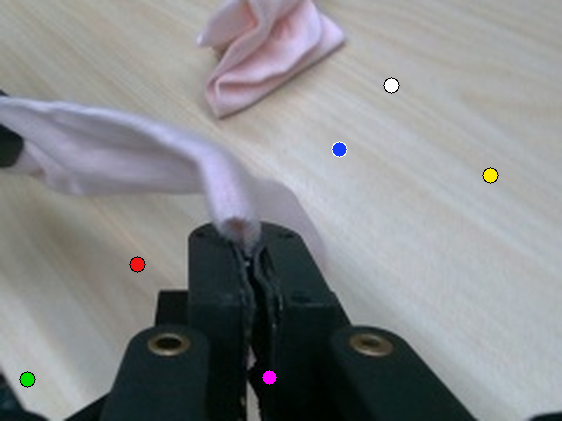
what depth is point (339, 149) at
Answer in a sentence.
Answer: The distance between the lens and point (339, 149) is 9.8 inches.
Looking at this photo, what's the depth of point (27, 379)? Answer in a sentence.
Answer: Point (27, 379) sits 7.8 inches from the camera.
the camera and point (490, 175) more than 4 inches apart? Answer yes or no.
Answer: yes
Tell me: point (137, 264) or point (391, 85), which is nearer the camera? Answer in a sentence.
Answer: Between point (137, 264) and point (391, 85), the one that comes first in depth is point (137, 264).
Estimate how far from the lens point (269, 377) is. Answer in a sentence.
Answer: In camera coordinates, point (269, 377) has a depth of 3.1 inches.
